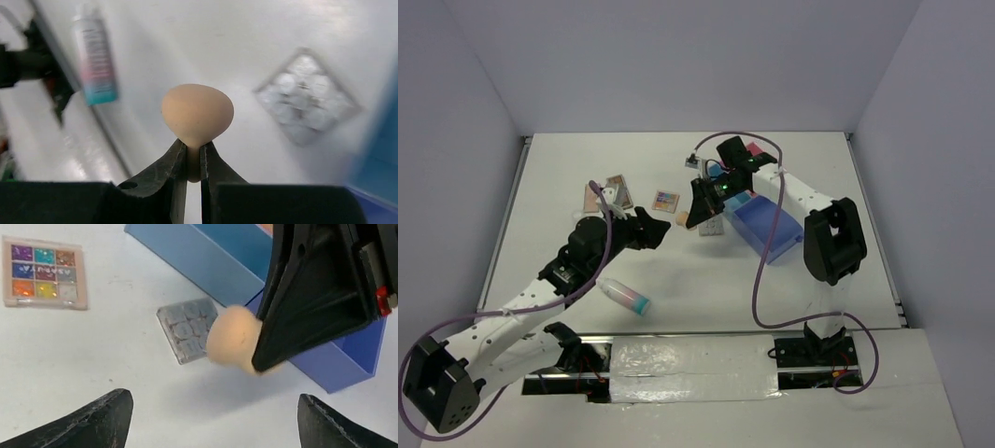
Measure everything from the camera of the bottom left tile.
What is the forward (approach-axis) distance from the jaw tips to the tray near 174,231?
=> 0.269 meters
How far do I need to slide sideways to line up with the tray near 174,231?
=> 0.053 meters to the left
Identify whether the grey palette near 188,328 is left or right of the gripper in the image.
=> Left
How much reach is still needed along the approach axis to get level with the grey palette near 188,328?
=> 0.195 meters
